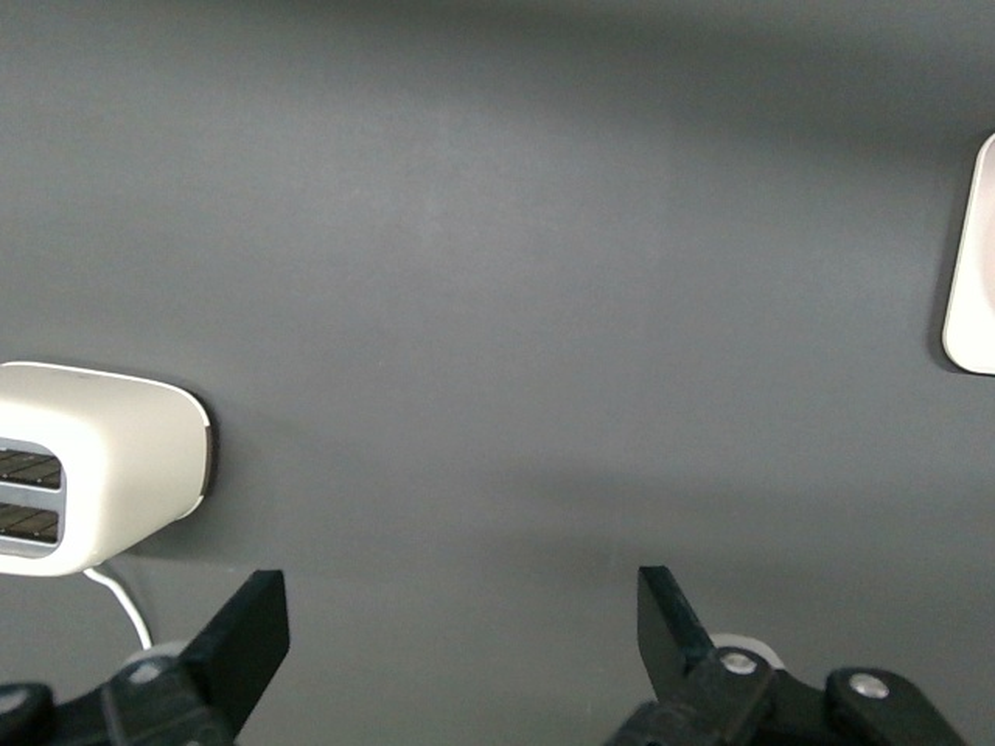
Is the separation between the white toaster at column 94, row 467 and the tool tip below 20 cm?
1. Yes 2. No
2.

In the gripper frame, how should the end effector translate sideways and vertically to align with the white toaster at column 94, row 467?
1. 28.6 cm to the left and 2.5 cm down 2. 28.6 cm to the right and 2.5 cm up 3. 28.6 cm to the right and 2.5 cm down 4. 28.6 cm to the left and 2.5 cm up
1.

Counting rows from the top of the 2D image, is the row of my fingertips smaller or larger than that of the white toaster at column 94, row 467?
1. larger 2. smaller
1.

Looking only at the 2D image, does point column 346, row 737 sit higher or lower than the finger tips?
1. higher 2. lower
2.

